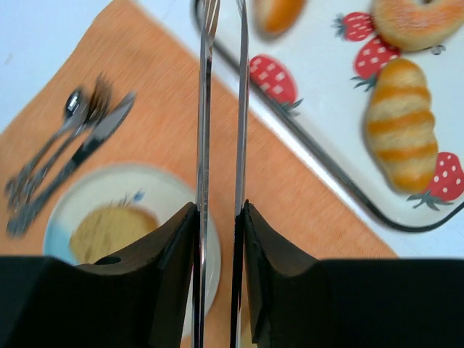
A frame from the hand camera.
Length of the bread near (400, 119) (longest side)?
13 cm
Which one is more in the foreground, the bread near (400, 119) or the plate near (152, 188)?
the bread
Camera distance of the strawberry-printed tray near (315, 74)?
30 cm
